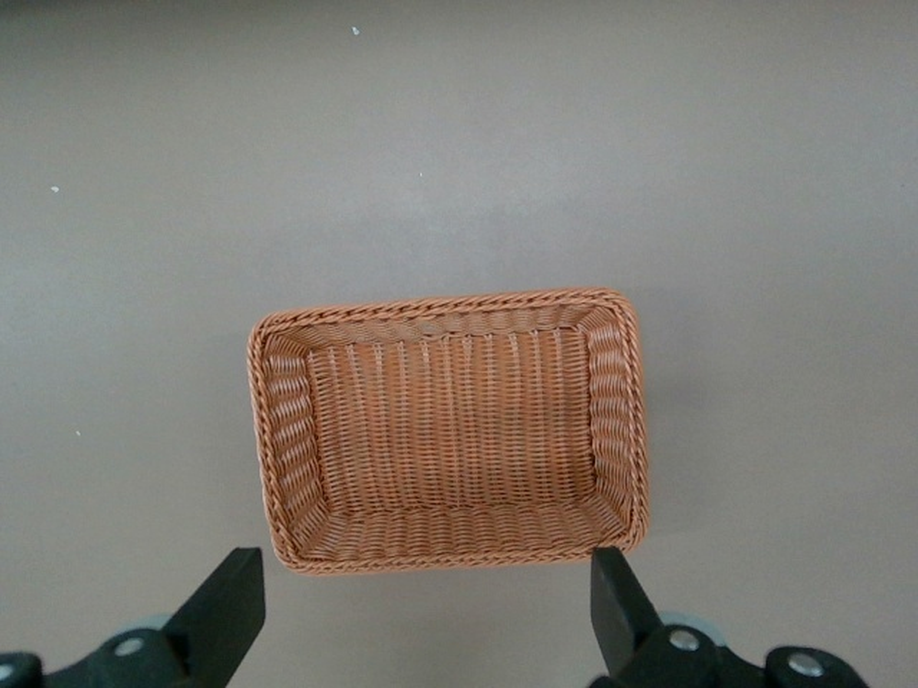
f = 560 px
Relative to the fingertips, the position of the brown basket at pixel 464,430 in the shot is higher.
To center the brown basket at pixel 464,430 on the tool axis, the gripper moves 10 mm to the right and 50 mm down.
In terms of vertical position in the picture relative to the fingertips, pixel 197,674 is further down.
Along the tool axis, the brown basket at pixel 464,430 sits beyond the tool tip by 379 mm.
